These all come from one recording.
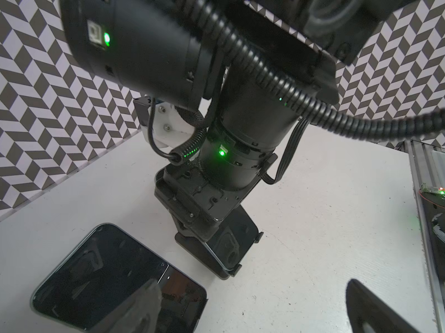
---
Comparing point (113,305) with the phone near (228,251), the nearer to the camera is point (113,305).
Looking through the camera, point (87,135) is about 495 mm away.
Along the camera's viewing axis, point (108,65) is 104 mm out.
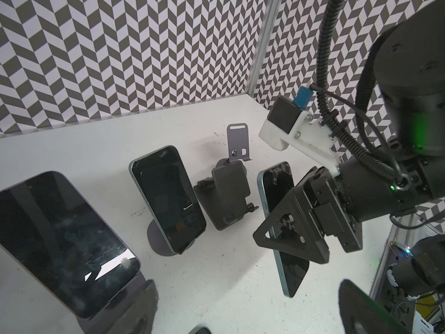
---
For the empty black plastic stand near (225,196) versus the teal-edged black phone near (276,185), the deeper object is the empty black plastic stand.
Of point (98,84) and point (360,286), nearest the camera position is point (360,286).
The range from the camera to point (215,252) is 344 mm.
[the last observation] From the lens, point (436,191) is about 119 mm away.
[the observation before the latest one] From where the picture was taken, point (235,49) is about 86 mm away.
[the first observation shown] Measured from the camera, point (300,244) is 303 mm away.
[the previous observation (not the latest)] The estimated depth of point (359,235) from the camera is 301 mm.
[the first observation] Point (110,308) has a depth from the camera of 170 mm.
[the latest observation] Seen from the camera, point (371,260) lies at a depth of 387 mm.
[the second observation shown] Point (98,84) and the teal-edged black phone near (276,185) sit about 516 mm from each other.
